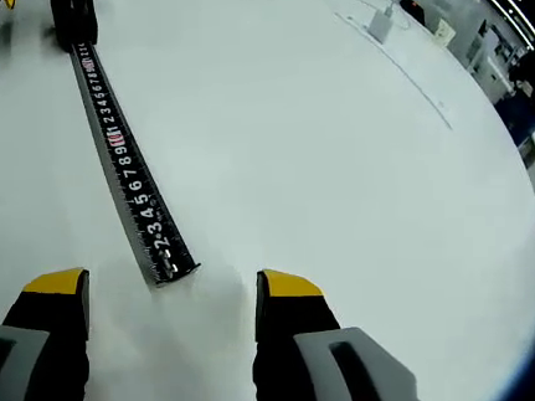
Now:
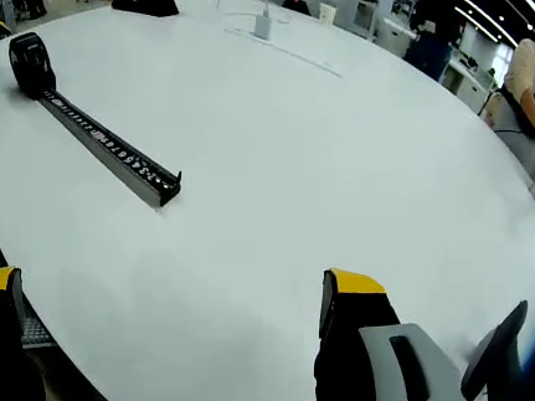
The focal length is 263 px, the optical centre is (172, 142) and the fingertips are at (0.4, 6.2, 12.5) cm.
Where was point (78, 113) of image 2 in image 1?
[106, 85]
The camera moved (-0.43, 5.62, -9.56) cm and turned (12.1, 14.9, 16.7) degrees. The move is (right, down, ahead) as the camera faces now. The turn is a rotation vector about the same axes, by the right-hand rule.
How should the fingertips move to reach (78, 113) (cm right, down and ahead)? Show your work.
Same point in image 1: (106, 85)
Lens distortion: small
Without the rotation = (106, 85) rotated by (-12.1, -14.9, -16.7) degrees = (22, 172)
Shift in y = 172 - 113 = 59 px
Pixels from centre = 172 - 142 = 30 px
Depth = (focal length × move down - pixels from centre × move ahead) / shift = (263 × 5.62 - 30 × (-9.56)) / 59 = (1478.06 - (-286.8)) / 59 = 1764.86 / 59 = 29.9 cm
Right of the camera ≈ -11.2 cm
Down from the camera ≈ -3.5 cm
Offset = (right, down, depth) - fingertips = (-11.2, -3.5, 29.9) - (0.4, 6.2, 12.5) = (-11.6, -9.7, 17.4) cm
Between the fingers? no
